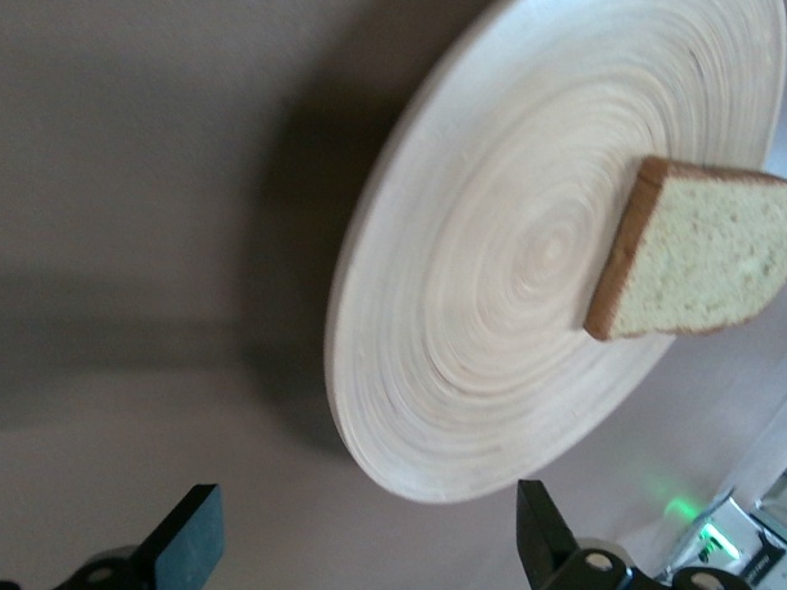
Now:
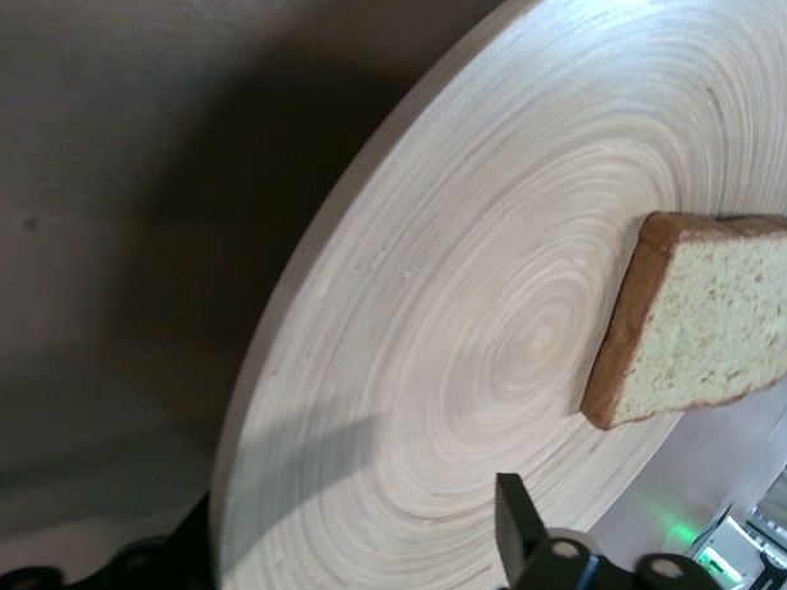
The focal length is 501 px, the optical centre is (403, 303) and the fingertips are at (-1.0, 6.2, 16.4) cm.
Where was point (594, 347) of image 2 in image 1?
[597, 270]
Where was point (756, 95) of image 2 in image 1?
[730, 62]
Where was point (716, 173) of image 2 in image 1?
[700, 127]
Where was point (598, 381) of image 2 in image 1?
[599, 300]
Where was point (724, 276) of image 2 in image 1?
[705, 211]
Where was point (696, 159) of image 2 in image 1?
[682, 112]
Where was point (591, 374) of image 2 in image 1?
[594, 295]
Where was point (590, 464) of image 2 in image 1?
[589, 378]
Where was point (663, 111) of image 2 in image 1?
[654, 65]
